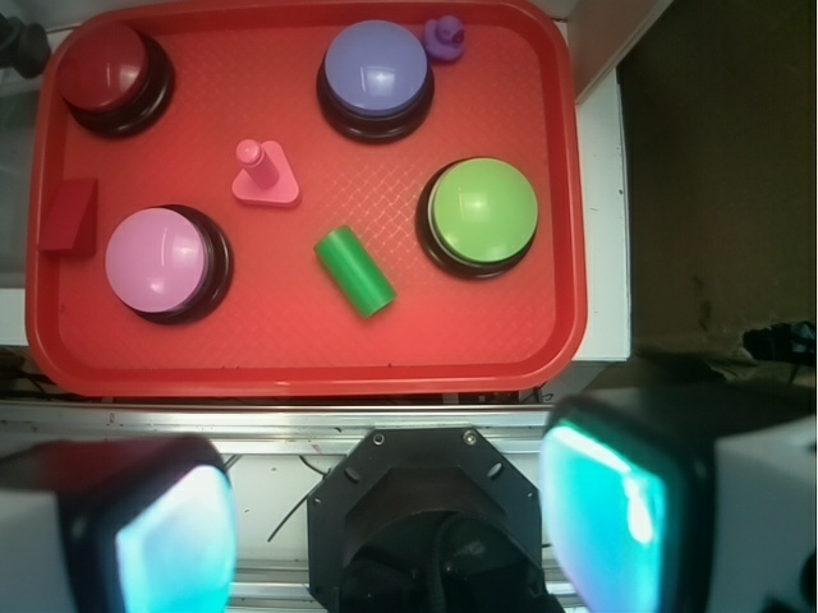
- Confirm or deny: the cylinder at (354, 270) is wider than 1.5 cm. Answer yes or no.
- Yes.
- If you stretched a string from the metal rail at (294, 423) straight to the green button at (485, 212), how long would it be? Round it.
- Estimated: 19 cm.
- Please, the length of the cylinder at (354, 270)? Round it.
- I'd say 6 cm.
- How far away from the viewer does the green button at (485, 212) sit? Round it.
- I'd say 27 cm.
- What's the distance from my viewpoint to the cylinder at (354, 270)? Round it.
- Maybe 27 cm.
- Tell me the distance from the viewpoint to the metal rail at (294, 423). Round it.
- It's roughly 28 cm from the lens.
